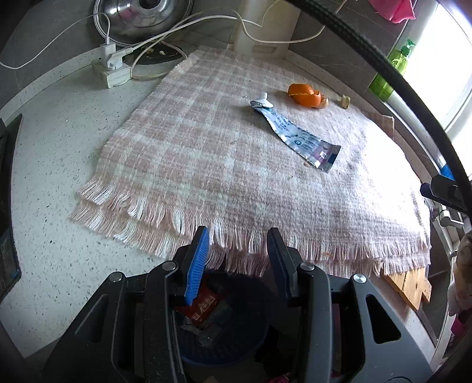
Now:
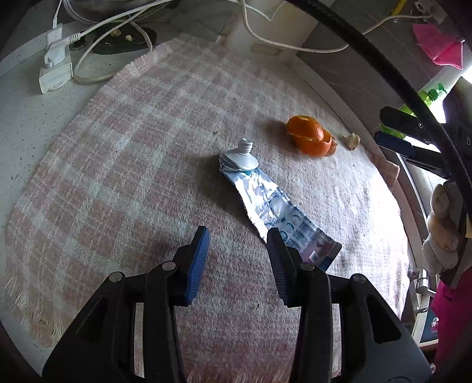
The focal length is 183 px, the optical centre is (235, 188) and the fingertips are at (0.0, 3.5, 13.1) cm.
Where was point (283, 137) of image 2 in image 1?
[287, 99]
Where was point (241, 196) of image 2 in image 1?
[267, 120]
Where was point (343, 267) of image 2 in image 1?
[351, 169]
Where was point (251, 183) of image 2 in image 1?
[272, 115]
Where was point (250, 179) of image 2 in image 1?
[270, 113]
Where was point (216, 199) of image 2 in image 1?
[252, 122]
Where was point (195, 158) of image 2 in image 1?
[236, 107]
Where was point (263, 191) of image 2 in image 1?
[280, 120]
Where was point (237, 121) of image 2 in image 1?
[255, 91]
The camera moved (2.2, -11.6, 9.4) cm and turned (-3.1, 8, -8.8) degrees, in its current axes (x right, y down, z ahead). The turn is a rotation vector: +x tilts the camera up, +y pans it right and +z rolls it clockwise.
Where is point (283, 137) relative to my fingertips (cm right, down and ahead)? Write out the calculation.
Same point in image 1: (287, 99)
Lens distortion: too large to triangulate
Depth by eye ≈ 24.2 cm
Right of the camera ≈ 6.7 cm
Down from the camera ≈ -7.2 cm
From the fingertips = (right, down, depth) − fingertips = (6.7, -7.2, 24.2) − (0.0, 3.5, 13.1) = (6.7, -10.7, 11.1) cm
Between the fingers? no
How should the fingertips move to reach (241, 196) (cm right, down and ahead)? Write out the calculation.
Same point in image 1: (267, 120)
Lens distortion: too large to triangulate
Depth by eye ≈ 15.5 cm
Right of the camera = (x − centre x) × depth ÷ focal length = (241 − 235) × 15.5 ÷ 183 = 0.5 cm
Down from the camera = (y − centre y) × depth ÷ focal length = (196 − 188) × 15.5 ÷ 183 = 0.7 cm
From the fingertips = (right, down, depth) − fingertips = (0.5, 0.7, 15.5) − (0.0, 3.5, 13.1) = (0.5, -2.8, 2.4) cm
Between the fingers? no
